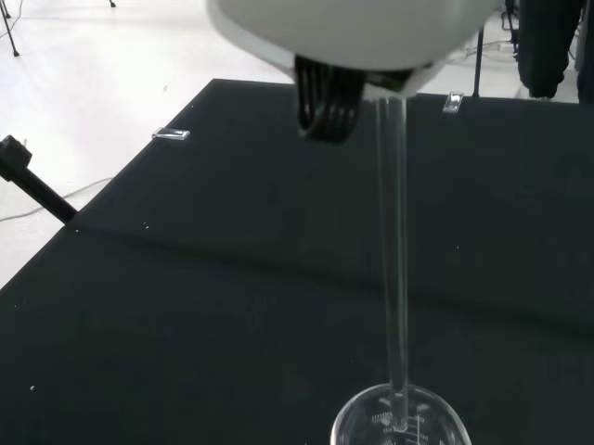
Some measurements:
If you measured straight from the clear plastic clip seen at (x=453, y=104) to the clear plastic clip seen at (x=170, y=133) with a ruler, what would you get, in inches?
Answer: 14.0
